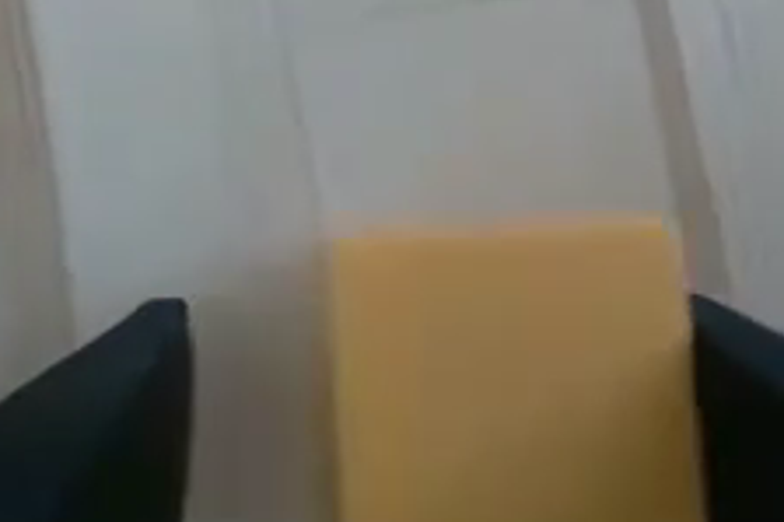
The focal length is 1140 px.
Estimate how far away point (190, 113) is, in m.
0.124
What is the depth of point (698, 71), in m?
0.131
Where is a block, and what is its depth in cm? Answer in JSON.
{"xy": [509, 331], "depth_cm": 9.3}
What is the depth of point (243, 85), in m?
0.125
